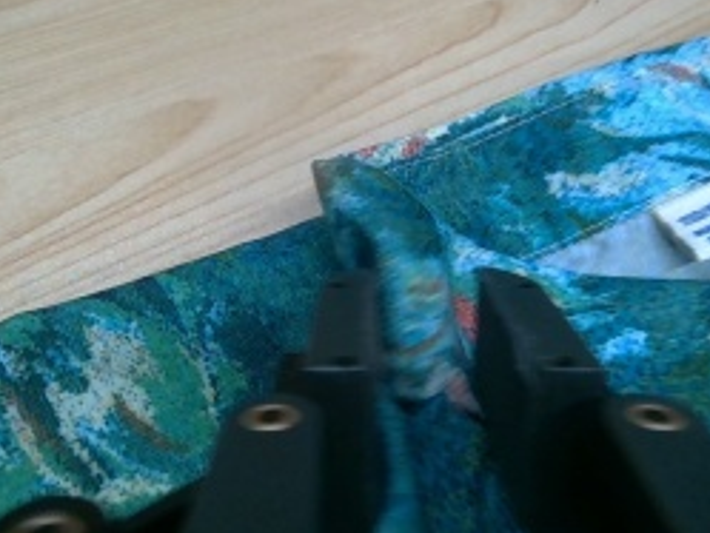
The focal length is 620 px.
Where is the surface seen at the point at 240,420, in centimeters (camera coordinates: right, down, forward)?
(-1.3, 1.7, 6.8)

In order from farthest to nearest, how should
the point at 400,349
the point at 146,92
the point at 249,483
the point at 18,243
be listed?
the point at 146,92 > the point at 18,243 > the point at 400,349 > the point at 249,483

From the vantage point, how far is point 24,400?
0.09 metres

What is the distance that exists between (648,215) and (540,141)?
23mm

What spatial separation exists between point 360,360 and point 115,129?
0.10 metres

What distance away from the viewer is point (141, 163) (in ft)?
0.44

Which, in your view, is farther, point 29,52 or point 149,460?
point 29,52

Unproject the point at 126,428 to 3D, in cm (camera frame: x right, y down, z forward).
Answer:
(-3.5, 2.5, 9.3)

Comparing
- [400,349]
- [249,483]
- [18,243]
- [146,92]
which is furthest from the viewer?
[146,92]

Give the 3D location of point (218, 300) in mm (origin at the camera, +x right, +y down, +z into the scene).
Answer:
(-23, 6, 105)

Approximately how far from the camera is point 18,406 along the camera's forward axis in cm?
9.3

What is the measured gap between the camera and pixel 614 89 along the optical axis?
131mm

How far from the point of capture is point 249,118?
0.471 ft

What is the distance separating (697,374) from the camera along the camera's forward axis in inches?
3.69

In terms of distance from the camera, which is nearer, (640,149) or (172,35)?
(640,149)

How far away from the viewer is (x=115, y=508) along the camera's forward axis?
87mm

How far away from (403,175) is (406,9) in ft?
0.26

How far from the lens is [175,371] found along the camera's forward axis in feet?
0.32

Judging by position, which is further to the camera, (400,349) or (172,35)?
(172,35)

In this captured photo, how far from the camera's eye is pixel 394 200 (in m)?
0.09

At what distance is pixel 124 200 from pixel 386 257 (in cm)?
6.7

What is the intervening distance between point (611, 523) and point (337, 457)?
0.03 meters

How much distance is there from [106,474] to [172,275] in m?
0.03
